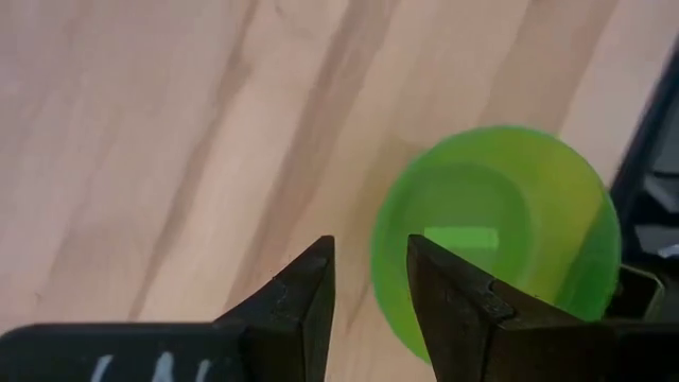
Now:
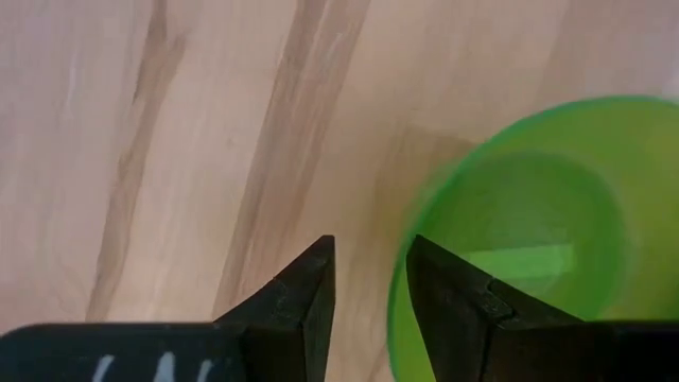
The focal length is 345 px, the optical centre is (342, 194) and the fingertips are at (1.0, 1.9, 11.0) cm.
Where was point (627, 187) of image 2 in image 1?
[531, 191]
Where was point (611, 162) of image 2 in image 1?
[521, 173]
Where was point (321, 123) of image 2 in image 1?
[334, 133]
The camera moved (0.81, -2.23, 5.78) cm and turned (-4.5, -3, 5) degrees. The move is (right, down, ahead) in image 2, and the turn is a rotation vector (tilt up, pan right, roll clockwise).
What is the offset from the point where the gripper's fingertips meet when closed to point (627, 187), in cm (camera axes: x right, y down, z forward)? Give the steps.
In image 1: (531, 191)
Lens distortion: small
Corrected for the turn = (531, 191) rotated by (4.5, 3, -5) degrees = (554, 145)
Parallax in x = 554 - 627 = -73 px
Pixels from centre = 554 - 342 = 212 px
Depth = (focal length · move right - pixels from centre · move ahead) / parallax = (345 · 0.81 - 212 · 5.78) / (-73) = (279.45 - 1225.36) / (-73) = -945.91 / (-73) = 13.0 cm
Right of the camera ≈ 10.9 cm
Down from the camera ≈ -0.3 cm
Offset = (right, down, depth) - fingertips = (10.9, -0.3, 13.0) - (1.0, 1.9, 11.0) = (9.9, -2.2, 2.0) cm
If I closed now, would that point be between the fingertips? no
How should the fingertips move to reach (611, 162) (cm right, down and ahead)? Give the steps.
In image 1: (521, 173)
Lens distortion: small
Corrected for the turn = (521, 173) rotated by (4.5, 3, -5) degrees = (543, 128)
Parallax in x = 543 - 611 = -68 px
Pixels from centre = 543 - 342 = 201 px
Depth = (focal length · move right - pixels from centre · move ahead) / parallax = (345 · 0.81 - 201 · 5.78) / (-68) = (279.45 - 1161.78) / (-68) = -882.33 / (-68) = 13.0 cm
Right of the camera ≈ 10.3 cm
Down from the camera ≈ -1.2 cm
Offset = (right, down, depth) - fingertips = (10.3, -1.2, 13.0) - (1.0, 1.9, 11.0) = (9.3, -3.1, 2.0) cm
If I closed now, would that point be between the fingertips? no
